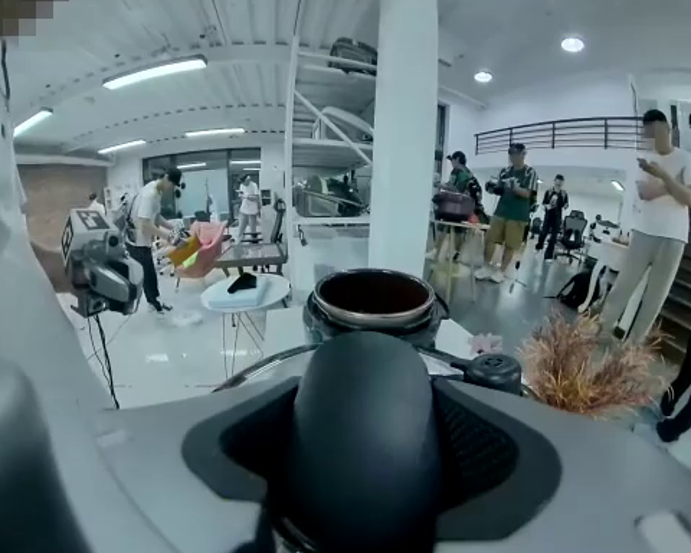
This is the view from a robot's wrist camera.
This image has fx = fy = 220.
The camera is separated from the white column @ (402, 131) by 88.9 cm.
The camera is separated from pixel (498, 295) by 198.7 cm.
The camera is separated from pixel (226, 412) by 6.9 cm.
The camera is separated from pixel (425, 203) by 103.6 cm.
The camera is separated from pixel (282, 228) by 279.9 cm.
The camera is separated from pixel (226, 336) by 183.3 cm.
